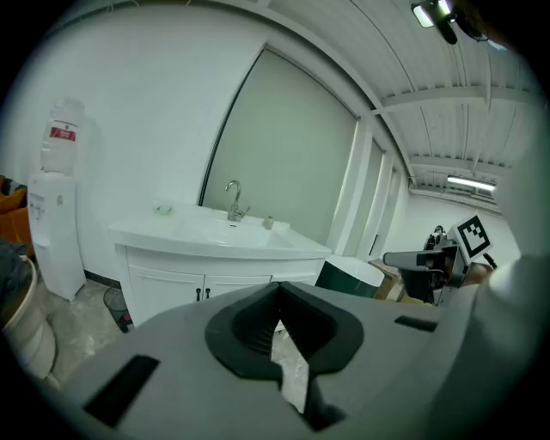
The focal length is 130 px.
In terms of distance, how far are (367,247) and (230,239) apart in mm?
2322

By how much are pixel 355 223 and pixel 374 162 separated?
1.099 meters

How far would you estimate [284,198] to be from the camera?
1216 mm

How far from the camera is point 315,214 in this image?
57.44 inches

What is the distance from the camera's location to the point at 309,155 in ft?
4.013

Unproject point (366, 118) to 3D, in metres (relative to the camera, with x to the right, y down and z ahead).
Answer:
(1.248, -1.407, 1.303)

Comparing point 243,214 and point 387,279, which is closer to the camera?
point 243,214

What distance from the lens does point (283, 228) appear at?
109.8 cm

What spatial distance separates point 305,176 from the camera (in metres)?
1.263

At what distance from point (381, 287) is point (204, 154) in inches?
102.37

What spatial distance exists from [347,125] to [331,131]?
0.388 metres

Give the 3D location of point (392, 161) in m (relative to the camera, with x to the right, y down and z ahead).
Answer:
(2.079, -1.050, 1.747)

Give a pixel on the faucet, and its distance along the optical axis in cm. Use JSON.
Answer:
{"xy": [233, 213], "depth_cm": 82.0}

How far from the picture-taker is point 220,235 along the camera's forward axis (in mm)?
754

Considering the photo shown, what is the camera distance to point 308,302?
67mm

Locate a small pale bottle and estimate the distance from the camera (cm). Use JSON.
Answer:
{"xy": [268, 222], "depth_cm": 94.5}

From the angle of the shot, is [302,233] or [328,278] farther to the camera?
[302,233]

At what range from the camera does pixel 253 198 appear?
108.0cm

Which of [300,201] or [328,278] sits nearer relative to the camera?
[328,278]

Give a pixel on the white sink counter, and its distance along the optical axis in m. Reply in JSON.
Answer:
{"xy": [216, 238], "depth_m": 0.741}
